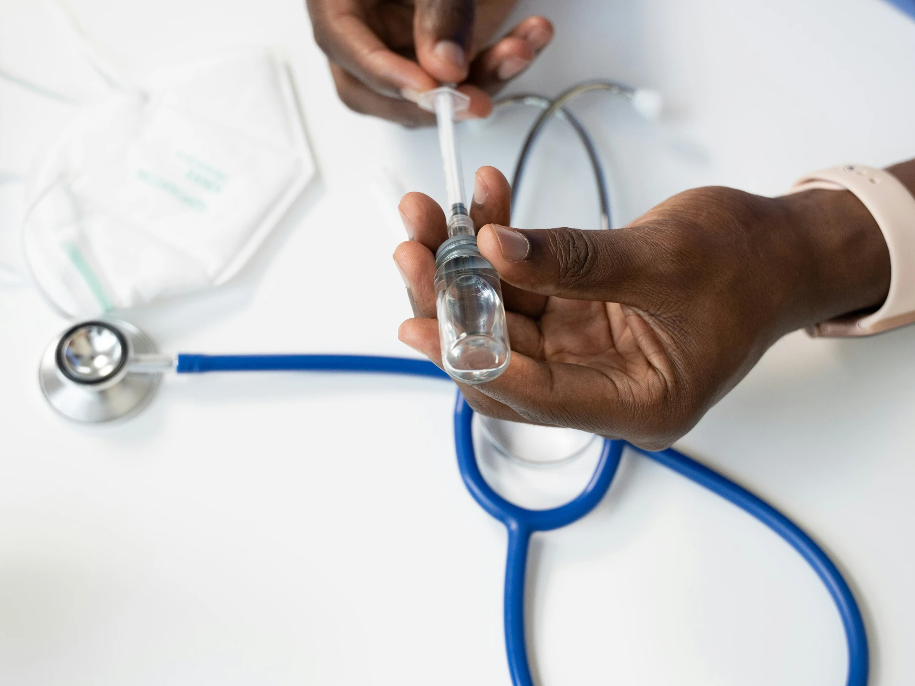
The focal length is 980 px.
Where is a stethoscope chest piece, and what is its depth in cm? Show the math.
Position in the image: (98, 372)
Edges: (39, 382), (154, 352)
Size in pixels = √((154 − 39)² + (382 − 352)²) = 119 px
Physical size ≈ 4.3 cm
Depth = focal length × physical size / size in pixels = 980 × 4.3 / 119 = 35.4 cm
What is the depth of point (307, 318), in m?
0.368
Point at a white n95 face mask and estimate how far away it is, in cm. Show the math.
Position in the image: (161, 181)
Edges: (28, 259), (294, 102)
Size in pixels = √((294 − 28)² + (259 − 102)²) = 309 px
Physical size ≈ 12.2 cm
Depth = focal length × physical size / size in pixels = 980 × 12.2 / 309 = 38.7 cm
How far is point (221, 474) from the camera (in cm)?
34.2
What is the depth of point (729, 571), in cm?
32.8
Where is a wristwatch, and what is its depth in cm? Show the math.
Position in the image: (898, 241)
Edges: (869, 168), (900, 325)
Size in pixels = √((900 − 869)² + (325 − 168)²) = 160 px
Physical size ≈ 5.7 cm
Depth = focal length × physical size / size in pixels = 980 × 5.7 / 160 = 34.9 cm
